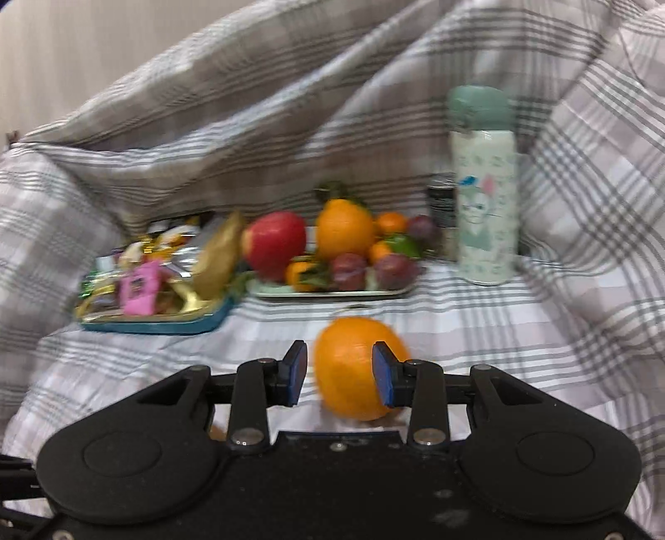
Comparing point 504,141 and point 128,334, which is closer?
point 504,141

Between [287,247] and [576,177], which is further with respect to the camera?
[287,247]

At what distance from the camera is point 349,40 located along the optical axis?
0.289m

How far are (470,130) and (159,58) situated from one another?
40.4cm

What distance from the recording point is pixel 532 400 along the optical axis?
0.225 ft

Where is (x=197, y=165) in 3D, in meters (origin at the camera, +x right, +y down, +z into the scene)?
(-0.184, -0.138, 0.351)

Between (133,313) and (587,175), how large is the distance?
0.506 meters

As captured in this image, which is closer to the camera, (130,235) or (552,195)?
(552,195)

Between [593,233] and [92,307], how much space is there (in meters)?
0.568

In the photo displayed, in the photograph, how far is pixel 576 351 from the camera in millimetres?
201

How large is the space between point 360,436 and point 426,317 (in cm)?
23.1

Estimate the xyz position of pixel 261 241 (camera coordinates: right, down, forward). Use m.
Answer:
(-0.085, -0.034, 0.322)

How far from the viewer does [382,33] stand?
0.251m

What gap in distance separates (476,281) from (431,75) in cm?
21.6

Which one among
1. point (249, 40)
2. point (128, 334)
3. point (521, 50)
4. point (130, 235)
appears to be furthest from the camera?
point (130, 235)

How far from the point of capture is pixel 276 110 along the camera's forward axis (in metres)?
0.308

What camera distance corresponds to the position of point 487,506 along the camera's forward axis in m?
0.036

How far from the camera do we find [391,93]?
27.9 centimetres

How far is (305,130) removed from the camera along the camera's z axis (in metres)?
0.346

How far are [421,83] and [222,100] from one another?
263mm

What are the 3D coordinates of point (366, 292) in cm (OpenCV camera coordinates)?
(2.5, 1.8, 30.4)

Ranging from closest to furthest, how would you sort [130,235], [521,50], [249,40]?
[521,50]
[249,40]
[130,235]

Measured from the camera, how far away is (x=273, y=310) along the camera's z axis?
0.327 meters
